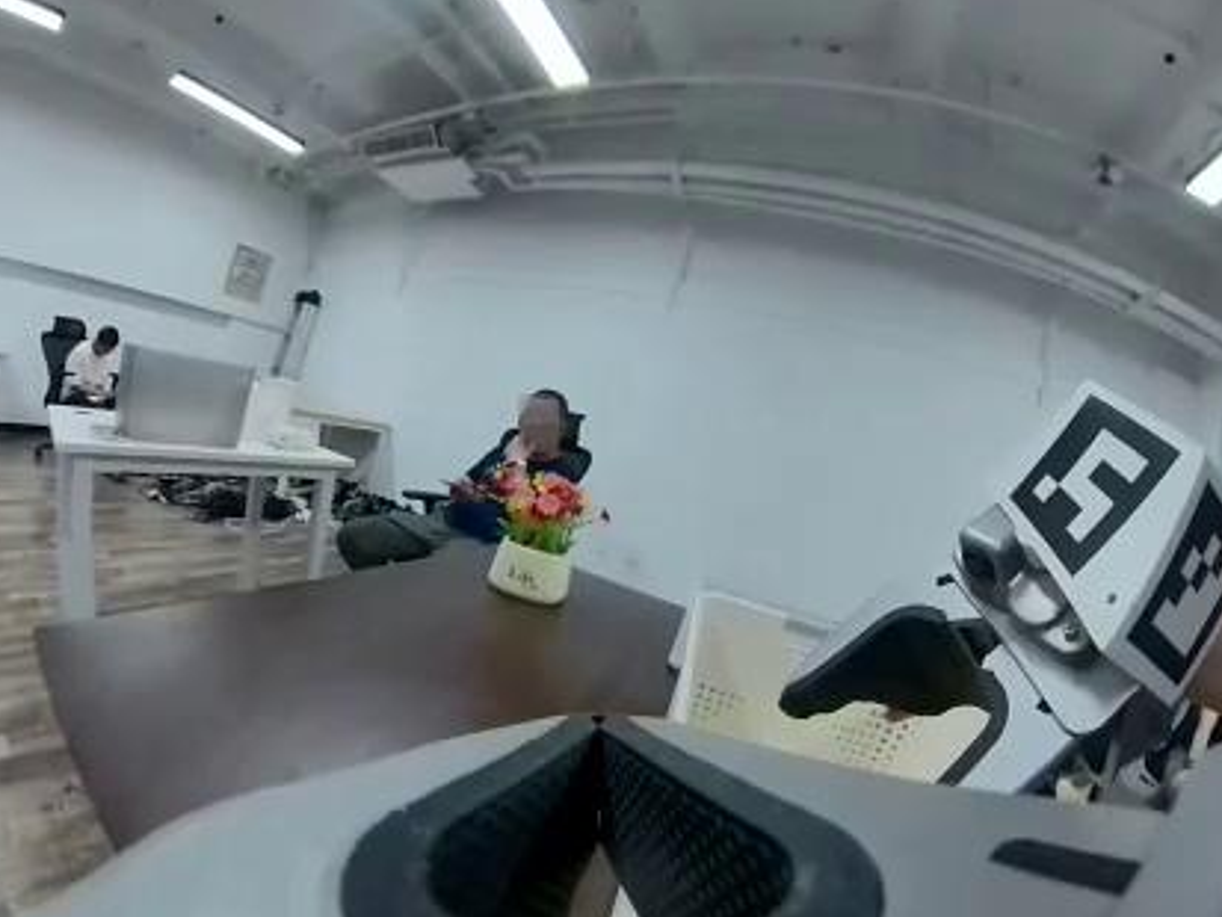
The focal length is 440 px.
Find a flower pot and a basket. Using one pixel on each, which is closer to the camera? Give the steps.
Flower pot: pixel (522, 575), depth ≈ 64.4 cm
Basket: pixel (741, 652), depth ≈ 40.1 cm
Compare the depths: 40.1 < 64.4
Answer: basket
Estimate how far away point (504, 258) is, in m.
3.37
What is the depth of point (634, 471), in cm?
295.0
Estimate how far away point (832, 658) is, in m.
0.20
